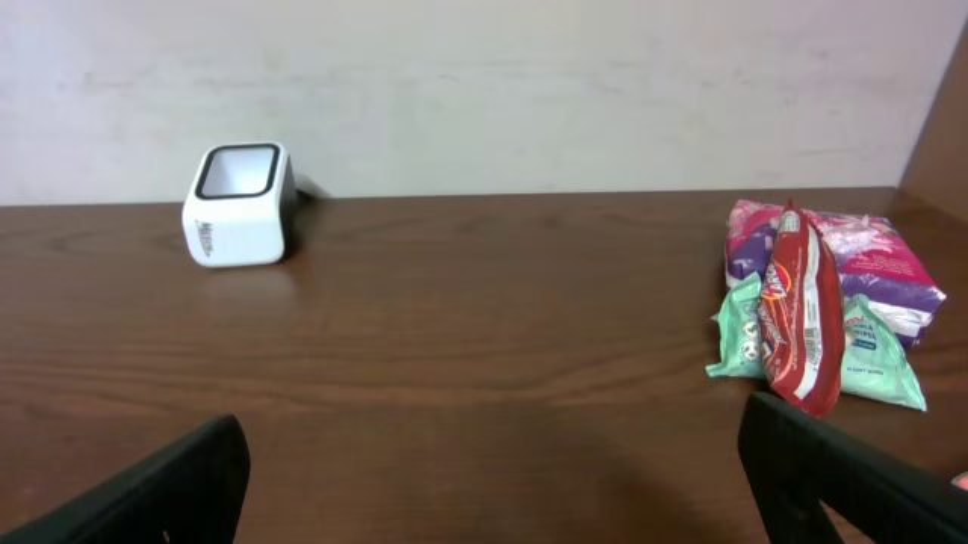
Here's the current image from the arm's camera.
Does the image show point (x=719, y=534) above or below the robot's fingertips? Below.
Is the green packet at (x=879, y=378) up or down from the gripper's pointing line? Down.
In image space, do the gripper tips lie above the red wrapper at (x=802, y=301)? No.
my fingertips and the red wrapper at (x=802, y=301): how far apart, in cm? About 29.3cm.
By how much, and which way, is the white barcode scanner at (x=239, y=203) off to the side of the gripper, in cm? 22.1cm left.
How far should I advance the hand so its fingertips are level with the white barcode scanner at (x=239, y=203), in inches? About 14.0in.
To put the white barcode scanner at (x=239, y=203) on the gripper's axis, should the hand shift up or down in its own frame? Down.
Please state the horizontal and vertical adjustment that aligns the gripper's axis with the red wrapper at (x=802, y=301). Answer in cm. 20.1cm right, 7.4cm down.
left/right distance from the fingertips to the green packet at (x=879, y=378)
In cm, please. 25.0cm right.
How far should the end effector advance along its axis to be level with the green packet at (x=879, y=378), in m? About 0.179m.
